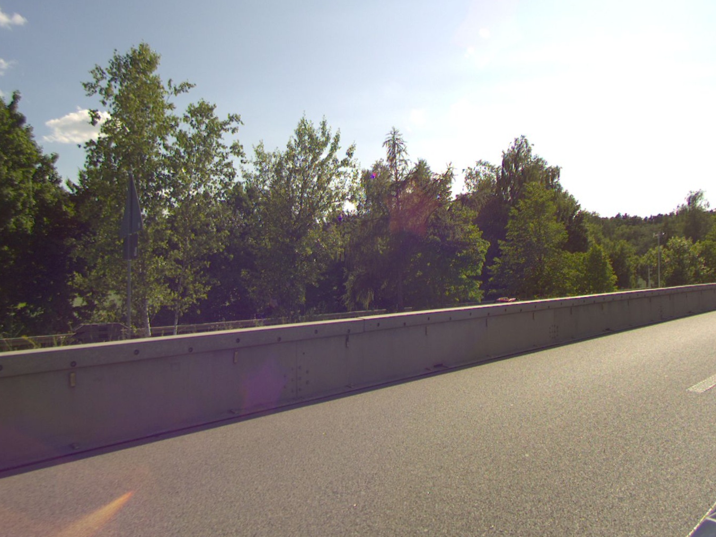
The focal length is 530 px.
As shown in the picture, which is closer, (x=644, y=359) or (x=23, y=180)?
(x=644, y=359)

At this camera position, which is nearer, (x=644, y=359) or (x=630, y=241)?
(x=644, y=359)

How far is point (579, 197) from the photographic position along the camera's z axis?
66009 mm

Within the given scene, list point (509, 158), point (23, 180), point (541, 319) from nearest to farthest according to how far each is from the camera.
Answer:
1. point (541, 319)
2. point (23, 180)
3. point (509, 158)

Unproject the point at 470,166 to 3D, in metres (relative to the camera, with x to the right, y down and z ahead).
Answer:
(11.29, -10.04, 55.06)

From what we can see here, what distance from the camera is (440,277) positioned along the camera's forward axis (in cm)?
1988

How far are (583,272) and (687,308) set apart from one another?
12.8 m

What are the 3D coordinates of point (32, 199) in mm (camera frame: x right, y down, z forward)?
(-15023, -3055, 22734)

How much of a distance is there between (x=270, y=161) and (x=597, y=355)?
9572 millimetres

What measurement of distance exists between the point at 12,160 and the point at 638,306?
87.2 ft

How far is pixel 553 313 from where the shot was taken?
9668mm

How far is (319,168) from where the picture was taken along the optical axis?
1436 centimetres

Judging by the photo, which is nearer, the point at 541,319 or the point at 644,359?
the point at 644,359

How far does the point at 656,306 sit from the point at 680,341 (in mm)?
3546

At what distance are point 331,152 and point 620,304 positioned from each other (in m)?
7.77

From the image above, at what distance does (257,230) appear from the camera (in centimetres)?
1369

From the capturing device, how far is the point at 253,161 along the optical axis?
1421 cm

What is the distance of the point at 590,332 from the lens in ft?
35.1

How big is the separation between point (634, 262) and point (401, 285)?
2856 inches

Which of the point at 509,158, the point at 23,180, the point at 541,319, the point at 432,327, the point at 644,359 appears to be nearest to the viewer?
the point at 432,327

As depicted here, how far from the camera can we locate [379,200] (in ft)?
56.8

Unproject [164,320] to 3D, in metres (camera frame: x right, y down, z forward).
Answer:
(-11.23, 2.93, 29.45)

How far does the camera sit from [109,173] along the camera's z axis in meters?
11.5
